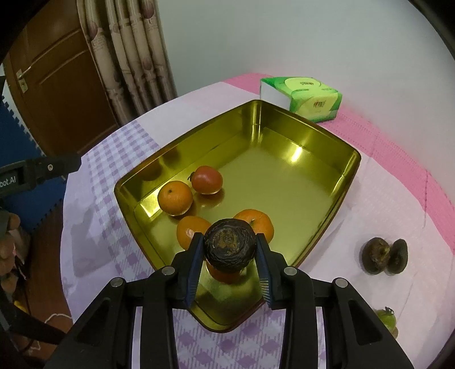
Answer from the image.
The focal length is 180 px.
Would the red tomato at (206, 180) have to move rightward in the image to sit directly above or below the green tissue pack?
yes
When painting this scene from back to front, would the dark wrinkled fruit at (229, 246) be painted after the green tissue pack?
yes
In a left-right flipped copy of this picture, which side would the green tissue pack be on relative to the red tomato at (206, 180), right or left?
left
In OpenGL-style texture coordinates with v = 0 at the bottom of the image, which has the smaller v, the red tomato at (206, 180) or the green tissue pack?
the red tomato
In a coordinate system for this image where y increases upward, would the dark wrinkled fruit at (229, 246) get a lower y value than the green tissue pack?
yes
